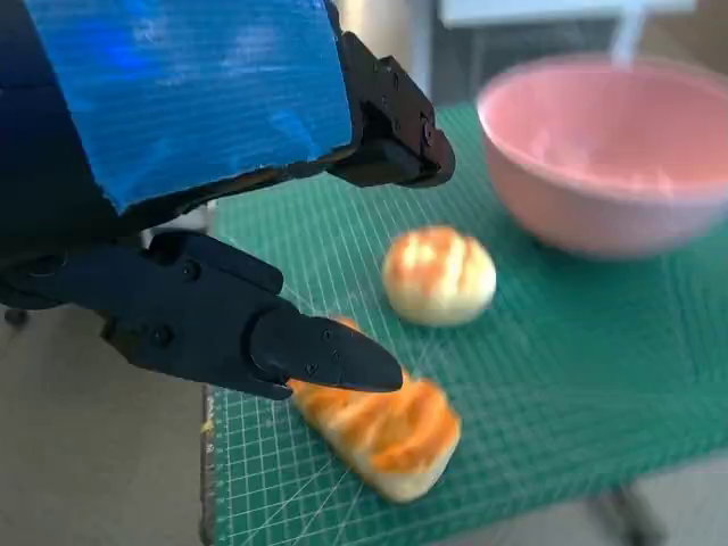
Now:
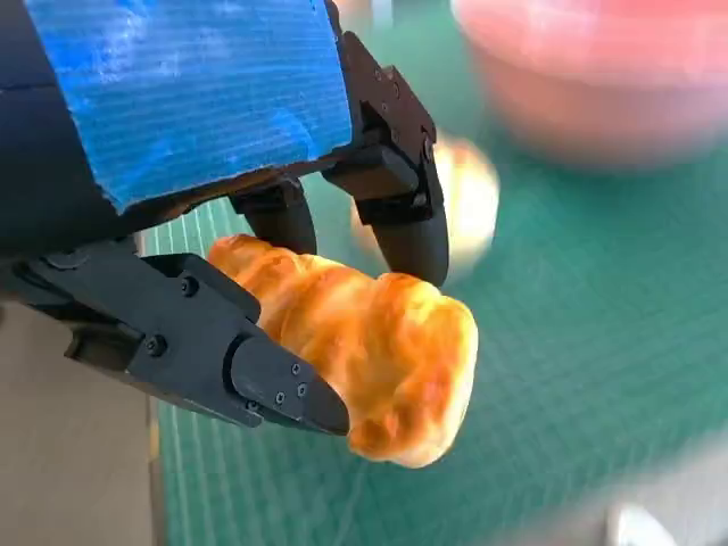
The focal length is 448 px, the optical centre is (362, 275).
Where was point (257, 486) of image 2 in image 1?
[283, 477]
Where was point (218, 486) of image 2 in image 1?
[253, 473]
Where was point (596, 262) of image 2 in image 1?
[568, 339]
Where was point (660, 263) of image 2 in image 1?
[618, 346]
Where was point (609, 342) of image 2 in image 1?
[568, 403]
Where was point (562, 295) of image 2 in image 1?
[537, 361]
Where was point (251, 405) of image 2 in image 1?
on the gripper
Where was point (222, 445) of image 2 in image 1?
[258, 443]
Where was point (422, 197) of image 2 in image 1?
moved
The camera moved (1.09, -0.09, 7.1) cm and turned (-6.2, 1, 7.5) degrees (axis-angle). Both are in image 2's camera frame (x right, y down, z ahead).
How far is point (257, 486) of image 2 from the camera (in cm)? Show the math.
Same point in image 1: (283, 477)
Lens distortion: small
Corrected for the turn = (283, 477) rotated by (6.2, -1, -7.5) degrees = (301, 430)
Shift in y = 430 - 486 = -56 px
Pixels from centre = 430 - 275 = 155 px
Depth = (focal length * move down - pixels from centre * move ahead) / shift = (448 * (-0.09) - 155 * 7.1) / (-56) = (-40.32 - 1100.5) / (-56) = -1140.82 / (-56) = 20.4 cm
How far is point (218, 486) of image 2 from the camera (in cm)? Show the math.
Same point in image 1: (253, 473)
Lens distortion: small
Corrected for the turn = (253, 473) rotated by (6.2, -1, -7.5) degrees = (272, 431)
Shift in y = 431 - 486 = -55 px
Pixels from centre = 431 - 275 = 156 px
Depth = (focal length * move down - pixels from centre * move ahead) / shift = (448 * (-0.09) - 156 * 7.1) / (-55) = (-40.32 - 1107.6) / (-55) = -1147.92 / (-55) = 20.9 cm
